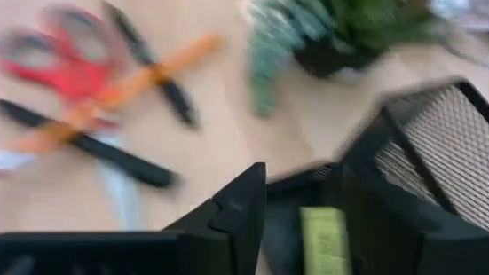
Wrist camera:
So is the organizer at (469, 159) left of the fingers, or right of them? Answer: Right
depth from camera for the organizer at (469, 159) Answer: Roughly 13.4 cm
